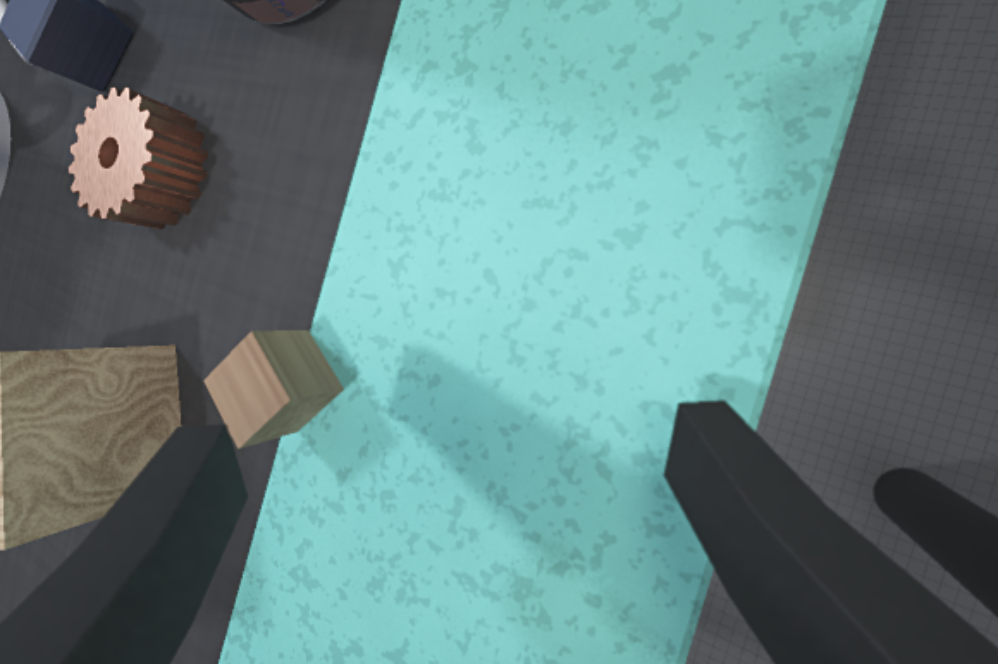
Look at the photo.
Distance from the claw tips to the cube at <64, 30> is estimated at 21.2 centimeters.
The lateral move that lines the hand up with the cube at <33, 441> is 11.5 centimeters to the left.
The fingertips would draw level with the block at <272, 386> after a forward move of 3.3 centimeters.
